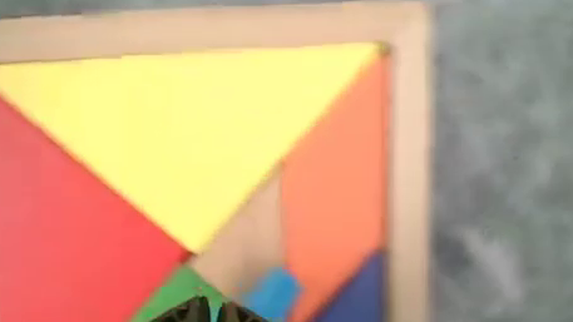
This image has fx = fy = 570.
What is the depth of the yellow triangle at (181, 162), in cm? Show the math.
True size: about 5.0 cm
Edge pixels: (175, 53), (187, 250)
Size in pixels = sqrt((187 - 175)^2 + (250 - 53)^2) = 197 px
Depth = focal length * true size / size in pixels = 570 * 5.0 / 197 = 14.5 cm
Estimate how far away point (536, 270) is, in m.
0.166
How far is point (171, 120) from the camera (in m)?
0.144
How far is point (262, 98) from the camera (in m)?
0.145
